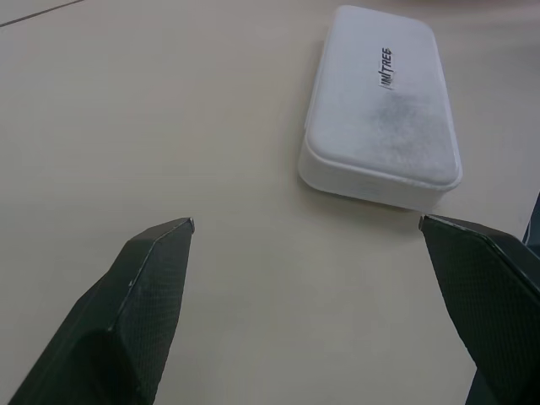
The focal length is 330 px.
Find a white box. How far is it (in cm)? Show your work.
Position in the image: (380, 108)
Endpoints: (311, 93), (452, 122)
Apparent size = √((452 − 311)² + (122 − 93)²) = 144 px
True size ≈ 8.3 cm
Distance from the camera = focal length × true size / apparent size = 330 × 8.3 / 144 = 19.0 cm
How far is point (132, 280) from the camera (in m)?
0.062
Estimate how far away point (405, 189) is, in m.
0.169
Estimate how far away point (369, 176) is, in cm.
16.8
